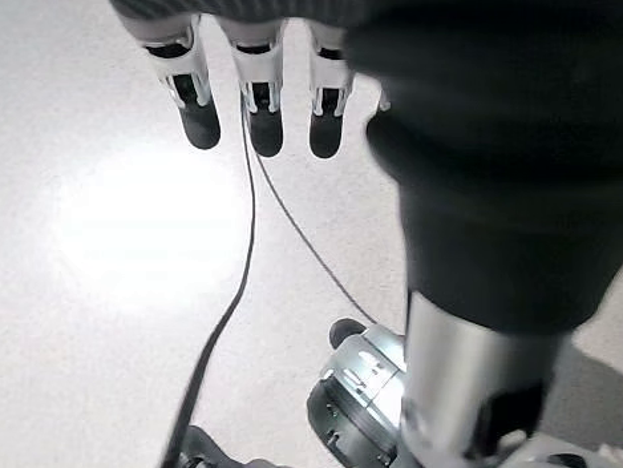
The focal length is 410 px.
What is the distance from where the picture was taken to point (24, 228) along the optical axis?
67.4 cm

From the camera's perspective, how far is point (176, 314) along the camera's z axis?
2.129 ft

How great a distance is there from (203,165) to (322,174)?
20.0cm

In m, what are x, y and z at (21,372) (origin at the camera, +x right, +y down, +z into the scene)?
(-0.478, 0.229, 0.639)

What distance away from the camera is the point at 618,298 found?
2.207 feet

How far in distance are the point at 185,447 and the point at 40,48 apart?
72.1cm

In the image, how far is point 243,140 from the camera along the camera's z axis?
699 millimetres

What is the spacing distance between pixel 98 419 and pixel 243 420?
0.235 meters

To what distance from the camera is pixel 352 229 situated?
67.6 centimetres

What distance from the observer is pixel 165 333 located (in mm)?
644

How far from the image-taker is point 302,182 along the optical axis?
2.263 feet

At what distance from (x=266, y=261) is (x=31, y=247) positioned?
39.8cm

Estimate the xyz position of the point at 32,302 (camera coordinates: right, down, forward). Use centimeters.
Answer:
(-46.5, 11.4, 65.4)

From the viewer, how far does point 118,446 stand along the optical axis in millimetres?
616

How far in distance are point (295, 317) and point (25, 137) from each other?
22.01 inches

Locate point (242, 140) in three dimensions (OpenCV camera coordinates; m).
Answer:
(-0.119, -0.158, 0.699)

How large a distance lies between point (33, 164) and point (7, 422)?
0.431 metres

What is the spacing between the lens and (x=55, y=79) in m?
0.716
